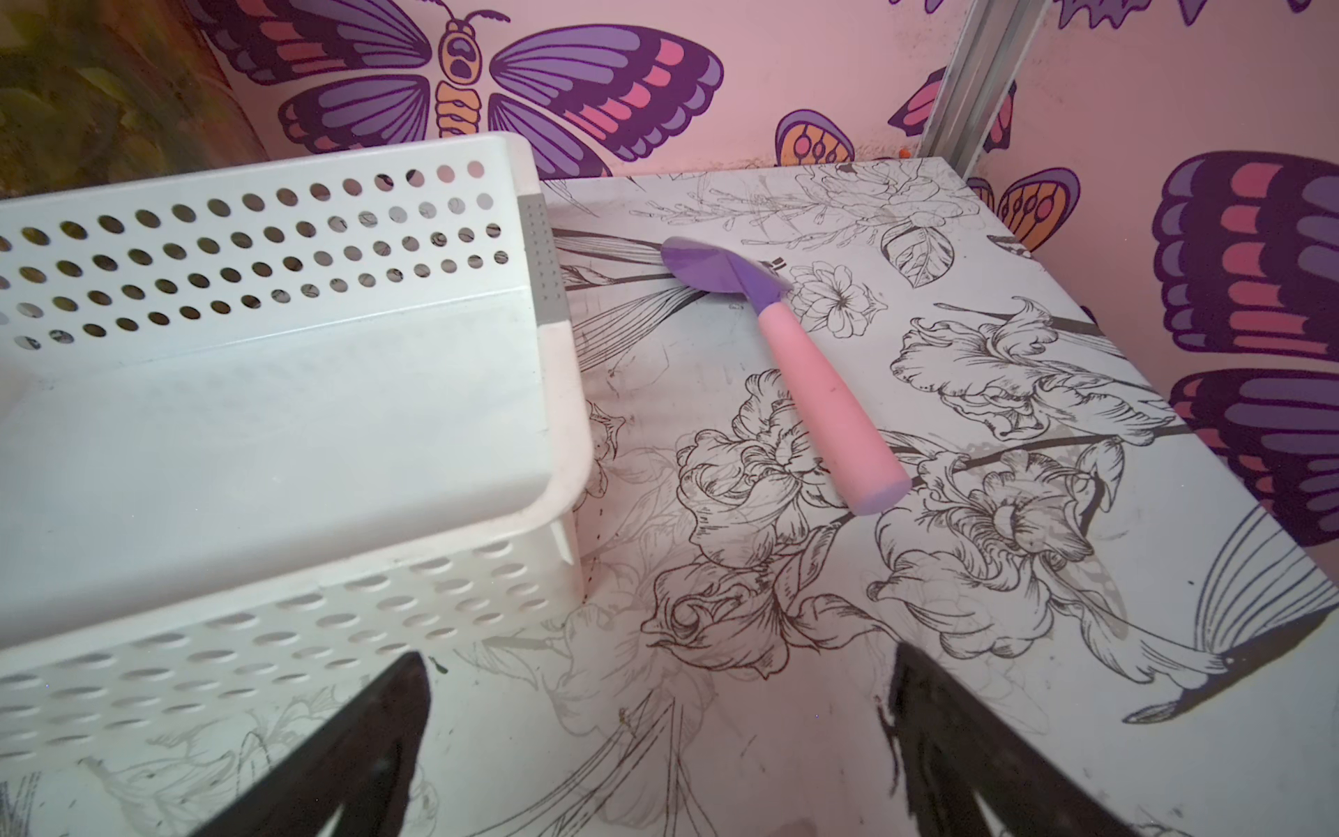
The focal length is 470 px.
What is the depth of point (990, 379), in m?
0.241
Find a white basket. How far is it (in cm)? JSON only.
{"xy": [295, 428], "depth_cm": 22.6}
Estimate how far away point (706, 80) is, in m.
0.372
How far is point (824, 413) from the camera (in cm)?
19.9
